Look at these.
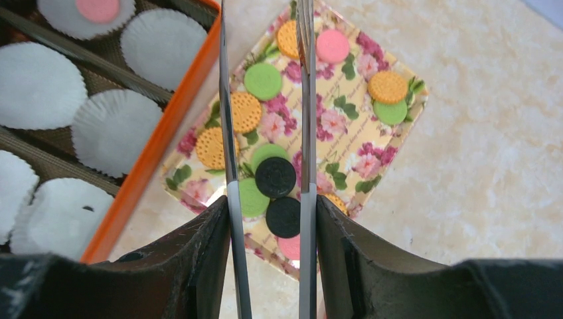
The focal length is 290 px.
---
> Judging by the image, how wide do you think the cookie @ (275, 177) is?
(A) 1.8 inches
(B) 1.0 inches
A
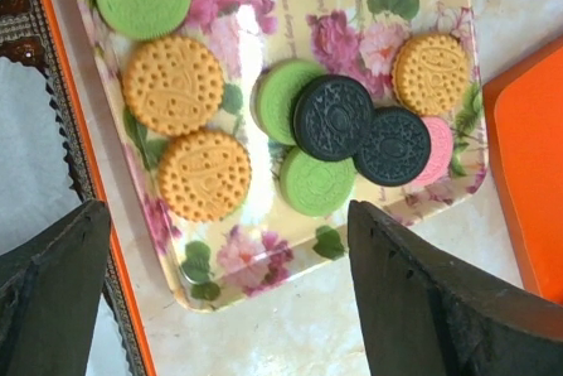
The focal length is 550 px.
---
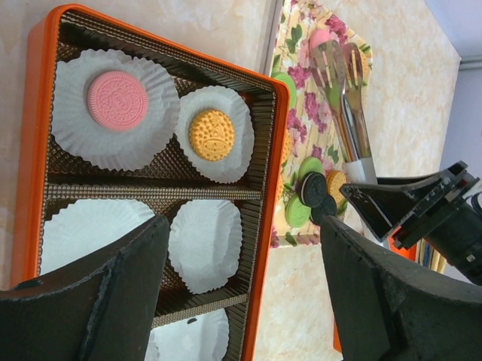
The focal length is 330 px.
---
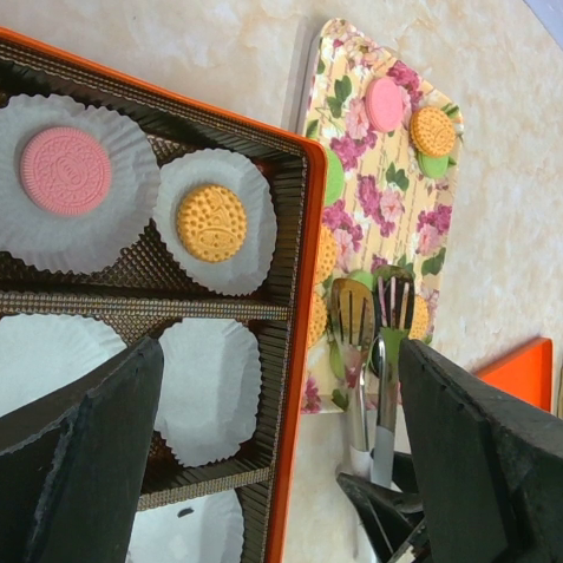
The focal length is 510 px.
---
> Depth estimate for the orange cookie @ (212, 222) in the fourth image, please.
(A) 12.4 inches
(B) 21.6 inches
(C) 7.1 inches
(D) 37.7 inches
A
